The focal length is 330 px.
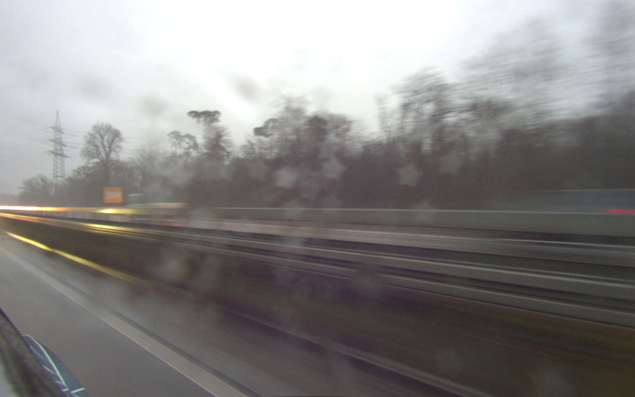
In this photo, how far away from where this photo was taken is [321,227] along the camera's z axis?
4.55 m

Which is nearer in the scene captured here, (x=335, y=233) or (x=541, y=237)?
(x=541, y=237)

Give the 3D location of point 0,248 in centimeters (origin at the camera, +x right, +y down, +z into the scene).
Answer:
(-1102, 176, 1165)

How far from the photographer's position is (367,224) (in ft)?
13.5

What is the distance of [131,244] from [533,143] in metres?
30.5

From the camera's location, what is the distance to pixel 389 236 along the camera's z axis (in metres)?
3.99

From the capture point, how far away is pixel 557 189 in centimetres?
281

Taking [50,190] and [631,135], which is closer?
[50,190]

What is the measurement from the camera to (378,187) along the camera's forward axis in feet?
12.9

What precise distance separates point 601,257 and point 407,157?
122ft

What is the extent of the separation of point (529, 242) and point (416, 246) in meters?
1.44

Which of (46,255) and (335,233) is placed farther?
(46,255)

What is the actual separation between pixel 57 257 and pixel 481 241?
11.8m

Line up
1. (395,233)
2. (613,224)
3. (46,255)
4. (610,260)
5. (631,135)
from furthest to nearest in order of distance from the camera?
(631,135)
(46,255)
(395,233)
(610,260)
(613,224)

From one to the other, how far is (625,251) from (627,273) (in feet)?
0.62

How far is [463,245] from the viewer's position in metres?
3.49

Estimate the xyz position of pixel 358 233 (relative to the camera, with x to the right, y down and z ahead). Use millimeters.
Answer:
(603, 463, 4374)

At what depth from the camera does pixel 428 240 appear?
148 inches

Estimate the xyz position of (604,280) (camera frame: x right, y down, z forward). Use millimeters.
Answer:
(2356, 651, 2667)

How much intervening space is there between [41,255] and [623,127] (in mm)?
35602

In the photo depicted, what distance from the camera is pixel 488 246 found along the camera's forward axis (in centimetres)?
319

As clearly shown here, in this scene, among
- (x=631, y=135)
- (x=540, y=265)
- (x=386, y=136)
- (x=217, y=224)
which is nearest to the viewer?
(x=540, y=265)

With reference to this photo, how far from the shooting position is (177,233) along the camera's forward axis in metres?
7.63
